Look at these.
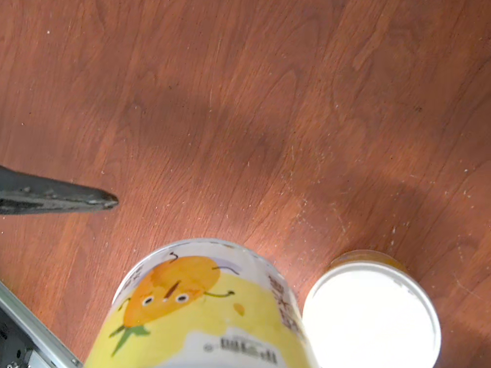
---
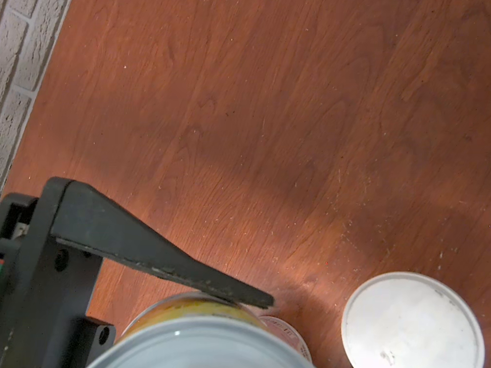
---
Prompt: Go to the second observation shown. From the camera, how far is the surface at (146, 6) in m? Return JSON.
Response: {"estimate_m": 0.451}

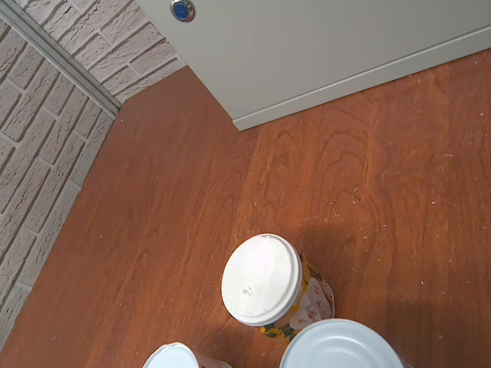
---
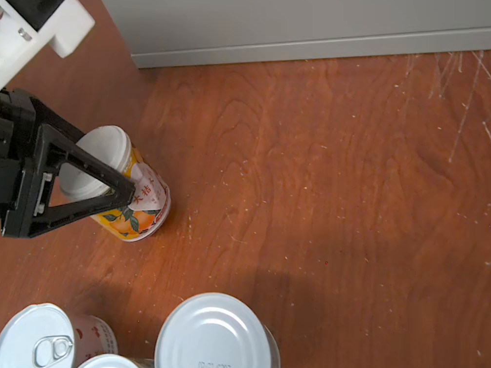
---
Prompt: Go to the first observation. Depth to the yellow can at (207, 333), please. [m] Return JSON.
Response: {"estimate_m": 0.070}

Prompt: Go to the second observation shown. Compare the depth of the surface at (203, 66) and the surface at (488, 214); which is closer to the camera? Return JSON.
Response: {"estimate": "surface at (488, 214)"}

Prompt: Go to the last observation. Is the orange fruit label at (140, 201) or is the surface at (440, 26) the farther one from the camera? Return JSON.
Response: {"estimate": "surface at (440, 26)"}

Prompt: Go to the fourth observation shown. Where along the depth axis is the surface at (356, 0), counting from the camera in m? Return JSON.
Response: {"estimate_m": 0.319}

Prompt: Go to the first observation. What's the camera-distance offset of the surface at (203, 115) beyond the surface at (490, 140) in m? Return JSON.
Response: {"estimate_m": 0.067}

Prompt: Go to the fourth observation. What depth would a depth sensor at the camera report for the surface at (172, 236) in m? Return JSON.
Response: {"estimate_m": 0.310}

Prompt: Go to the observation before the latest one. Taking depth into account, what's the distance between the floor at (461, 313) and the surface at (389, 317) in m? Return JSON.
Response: {"estimate_m": 0.042}

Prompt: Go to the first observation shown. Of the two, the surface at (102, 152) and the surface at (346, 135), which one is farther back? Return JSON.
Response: {"estimate": "surface at (102, 152)"}

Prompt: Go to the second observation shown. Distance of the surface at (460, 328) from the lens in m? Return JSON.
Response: {"estimate_m": 0.178}

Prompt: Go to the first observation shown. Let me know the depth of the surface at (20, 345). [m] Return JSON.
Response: {"estimate_m": 0.354}

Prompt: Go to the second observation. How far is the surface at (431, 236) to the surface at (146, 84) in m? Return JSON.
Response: {"estimate_m": 0.348}

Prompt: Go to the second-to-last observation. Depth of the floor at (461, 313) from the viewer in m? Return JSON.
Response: {"estimate_m": 0.234}

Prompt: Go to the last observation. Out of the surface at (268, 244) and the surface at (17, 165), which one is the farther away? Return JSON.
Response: {"estimate": "surface at (268, 244)"}

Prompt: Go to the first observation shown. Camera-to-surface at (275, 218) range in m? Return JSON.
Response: {"estimate_m": 0.278}

